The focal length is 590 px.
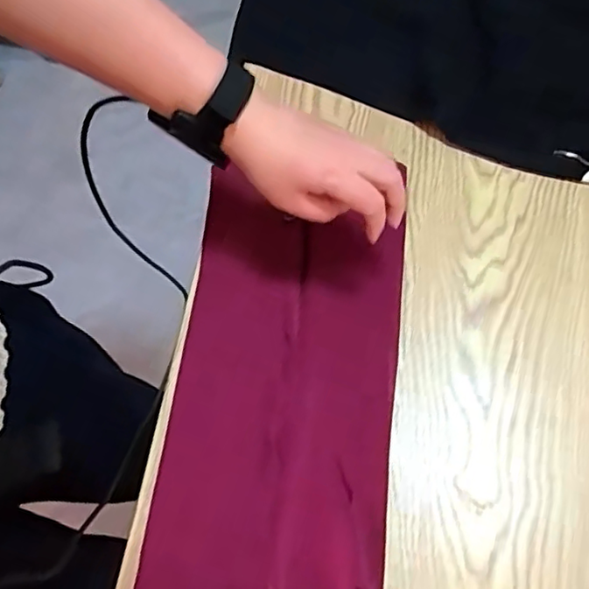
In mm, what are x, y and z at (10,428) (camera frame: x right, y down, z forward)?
(-179, 83, 404)

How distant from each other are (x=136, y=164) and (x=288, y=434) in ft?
3.756

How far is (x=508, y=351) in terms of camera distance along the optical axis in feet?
1.635

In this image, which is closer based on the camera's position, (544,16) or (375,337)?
(375,337)

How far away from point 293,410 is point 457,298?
173 mm

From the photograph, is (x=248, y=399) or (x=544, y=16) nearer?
(x=248, y=399)

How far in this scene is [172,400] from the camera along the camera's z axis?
520 millimetres

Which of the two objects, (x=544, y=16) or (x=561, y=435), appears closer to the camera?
(x=561, y=435)

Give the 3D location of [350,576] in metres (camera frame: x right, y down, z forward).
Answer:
(0.044, 0.207, 0.450)

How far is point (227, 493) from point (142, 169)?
1150mm

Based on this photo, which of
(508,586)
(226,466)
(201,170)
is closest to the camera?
(508,586)

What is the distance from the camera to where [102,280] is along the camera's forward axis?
1.587 metres

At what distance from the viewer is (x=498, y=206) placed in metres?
0.545

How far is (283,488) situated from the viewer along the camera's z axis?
48.6 cm

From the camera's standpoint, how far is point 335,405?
50.4 centimetres

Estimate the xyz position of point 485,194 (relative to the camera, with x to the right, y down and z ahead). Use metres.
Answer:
(0.189, -0.099, 0.553)

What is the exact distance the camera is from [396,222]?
0.448m

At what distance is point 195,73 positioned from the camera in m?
0.387

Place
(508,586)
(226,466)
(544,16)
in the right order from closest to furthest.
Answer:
(508,586) < (226,466) < (544,16)

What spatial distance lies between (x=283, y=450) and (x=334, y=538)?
7.9 cm

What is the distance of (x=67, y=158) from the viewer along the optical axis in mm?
1574

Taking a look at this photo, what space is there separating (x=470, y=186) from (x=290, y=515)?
34.1 cm
